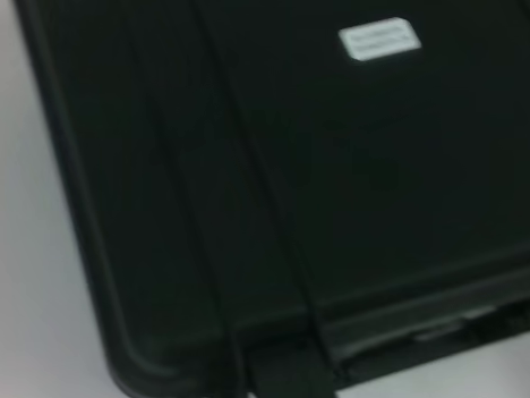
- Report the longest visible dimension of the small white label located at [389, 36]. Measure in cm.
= 2.9
